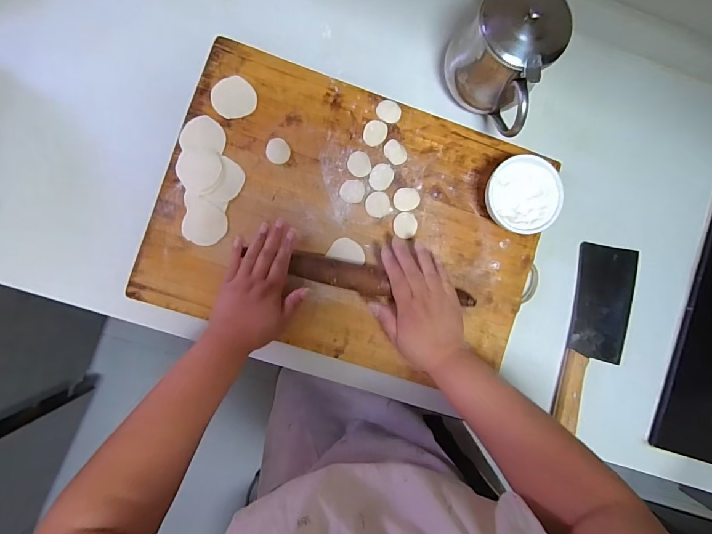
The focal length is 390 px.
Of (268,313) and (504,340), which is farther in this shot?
(504,340)

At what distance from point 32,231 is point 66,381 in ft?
2.47

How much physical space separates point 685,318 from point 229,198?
687mm

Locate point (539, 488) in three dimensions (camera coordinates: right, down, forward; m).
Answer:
(0.172, 0.206, 0.365)

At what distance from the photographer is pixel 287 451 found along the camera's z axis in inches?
25.41

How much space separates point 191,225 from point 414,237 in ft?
0.96

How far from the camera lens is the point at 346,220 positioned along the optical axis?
20.59 inches

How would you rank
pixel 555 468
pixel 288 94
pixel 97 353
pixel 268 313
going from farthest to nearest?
pixel 97 353 → pixel 288 94 → pixel 268 313 → pixel 555 468

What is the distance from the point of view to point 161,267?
1.652 ft

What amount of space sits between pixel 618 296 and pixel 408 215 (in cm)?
34.2

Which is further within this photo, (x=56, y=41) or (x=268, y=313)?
(x=56, y=41)

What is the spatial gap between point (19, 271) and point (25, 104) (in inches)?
8.63

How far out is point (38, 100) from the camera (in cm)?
52.5

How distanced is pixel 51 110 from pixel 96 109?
2.13 inches

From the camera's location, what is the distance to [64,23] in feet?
1.71

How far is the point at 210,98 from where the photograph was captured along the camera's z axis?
1.656 ft

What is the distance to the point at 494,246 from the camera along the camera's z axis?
1.761ft

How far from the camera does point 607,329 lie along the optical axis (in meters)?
0.56

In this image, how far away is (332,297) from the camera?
0.52 metres

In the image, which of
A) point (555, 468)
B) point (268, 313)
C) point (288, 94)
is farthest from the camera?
point (288, 94)

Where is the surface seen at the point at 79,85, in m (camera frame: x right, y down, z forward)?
(-0.368, -0.243, 0.529)

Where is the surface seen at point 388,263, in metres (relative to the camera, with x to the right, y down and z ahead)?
(0.041, -0.004, 0.479)
